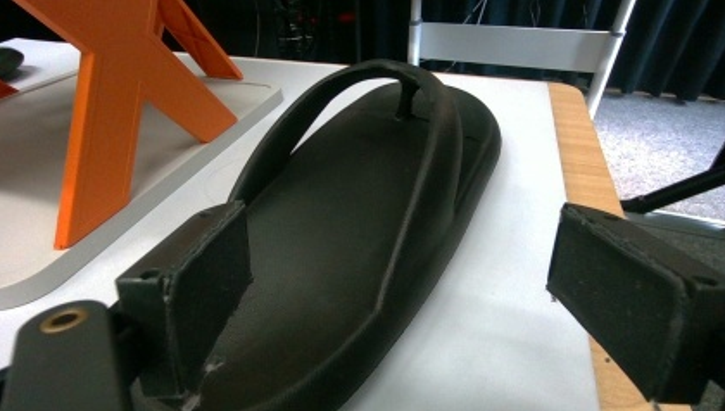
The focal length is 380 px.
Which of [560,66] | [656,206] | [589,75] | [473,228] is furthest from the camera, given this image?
[589,75]

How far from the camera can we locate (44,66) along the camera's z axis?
443mm

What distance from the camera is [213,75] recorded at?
0.361 metres

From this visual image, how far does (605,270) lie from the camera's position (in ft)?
0.257

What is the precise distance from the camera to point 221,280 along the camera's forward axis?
8.0 centimetres

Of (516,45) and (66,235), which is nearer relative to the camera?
(66,235)

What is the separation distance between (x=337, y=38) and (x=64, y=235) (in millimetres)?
1869

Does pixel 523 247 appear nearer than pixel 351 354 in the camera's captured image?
No

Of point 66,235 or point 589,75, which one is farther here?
point 589,75

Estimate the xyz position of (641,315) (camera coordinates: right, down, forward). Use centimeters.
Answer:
(5.2, 2.0, 6.9)

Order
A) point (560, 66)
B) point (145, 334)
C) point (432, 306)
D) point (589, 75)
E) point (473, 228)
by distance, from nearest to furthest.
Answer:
point (145, 334) → point (432, 306) → point (473, 228) → point (560, 66) → point (589, 75)

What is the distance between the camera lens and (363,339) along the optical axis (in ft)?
0.401

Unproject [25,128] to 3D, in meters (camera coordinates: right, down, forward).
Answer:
(-0.262, -0.060, 0.288)

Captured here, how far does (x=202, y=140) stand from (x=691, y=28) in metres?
2.134

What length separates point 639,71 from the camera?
1737 mm

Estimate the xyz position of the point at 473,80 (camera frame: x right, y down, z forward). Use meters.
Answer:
(0.113, -0.127, 0.379)

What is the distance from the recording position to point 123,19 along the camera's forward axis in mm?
181

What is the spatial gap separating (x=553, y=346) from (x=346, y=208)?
0.348 feet

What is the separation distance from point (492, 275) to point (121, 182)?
194 mm

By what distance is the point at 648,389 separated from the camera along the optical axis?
0.227ft

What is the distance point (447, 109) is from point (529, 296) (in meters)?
0.094

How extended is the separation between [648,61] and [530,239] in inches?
82.76

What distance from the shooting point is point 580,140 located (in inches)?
12.23
